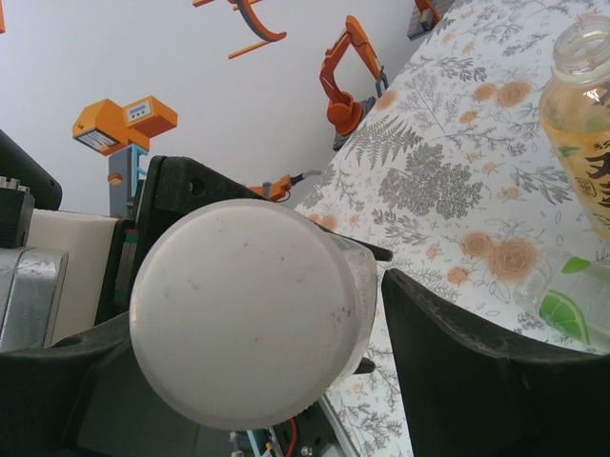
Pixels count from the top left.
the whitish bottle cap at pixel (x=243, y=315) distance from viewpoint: 6.4 cm
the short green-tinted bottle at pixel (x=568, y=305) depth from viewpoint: 27.0 cm
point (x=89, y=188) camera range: 57.8 cm
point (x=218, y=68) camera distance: 58.1 cm
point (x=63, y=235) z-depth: 12.6 cm
